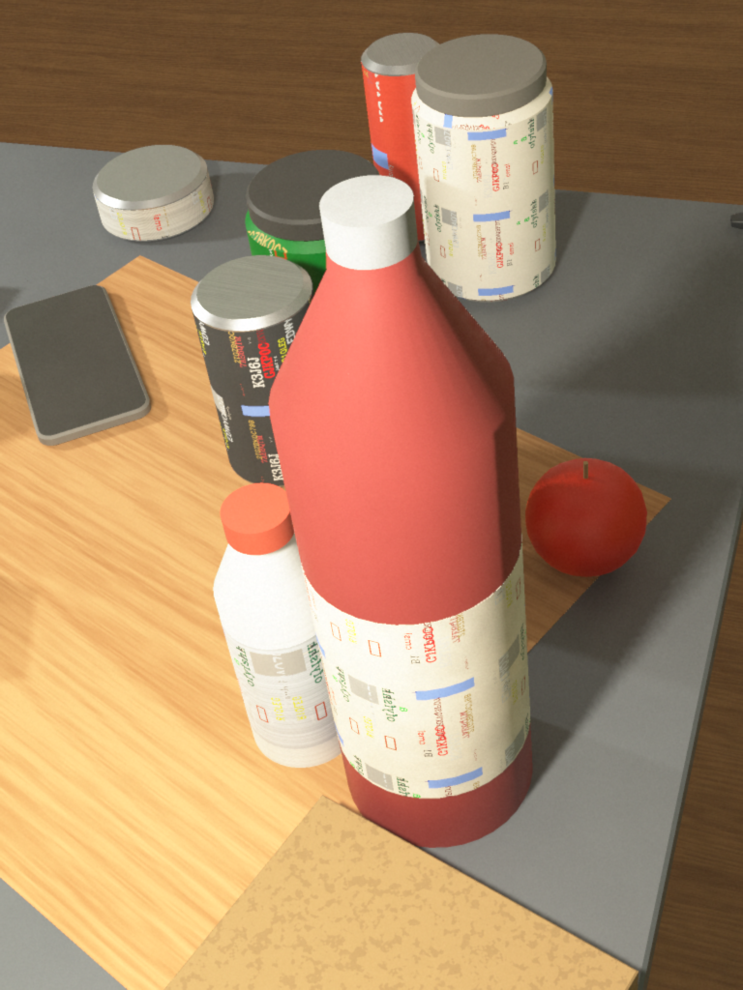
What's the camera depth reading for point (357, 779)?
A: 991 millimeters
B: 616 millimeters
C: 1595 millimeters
B

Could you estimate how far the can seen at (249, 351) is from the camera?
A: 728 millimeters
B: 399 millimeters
A

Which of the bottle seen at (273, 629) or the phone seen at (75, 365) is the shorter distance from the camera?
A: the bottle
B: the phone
A

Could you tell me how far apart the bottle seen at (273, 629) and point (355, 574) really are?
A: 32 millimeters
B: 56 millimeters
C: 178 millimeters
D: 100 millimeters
D

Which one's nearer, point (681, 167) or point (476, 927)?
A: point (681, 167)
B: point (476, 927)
B

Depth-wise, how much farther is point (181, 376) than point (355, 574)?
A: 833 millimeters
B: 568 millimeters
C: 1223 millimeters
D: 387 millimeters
D

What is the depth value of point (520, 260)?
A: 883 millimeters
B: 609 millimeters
A

